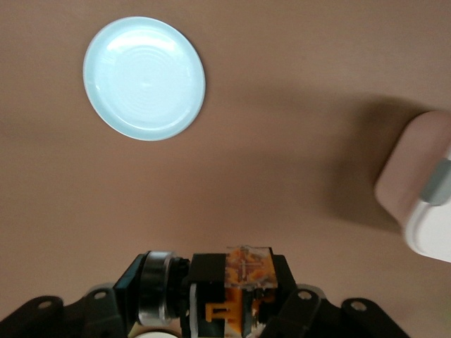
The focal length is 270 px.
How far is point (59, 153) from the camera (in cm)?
47.5
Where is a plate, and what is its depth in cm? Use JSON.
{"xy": [144, 77], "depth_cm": 43.5}
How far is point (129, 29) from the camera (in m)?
0.405
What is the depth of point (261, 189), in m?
0.527
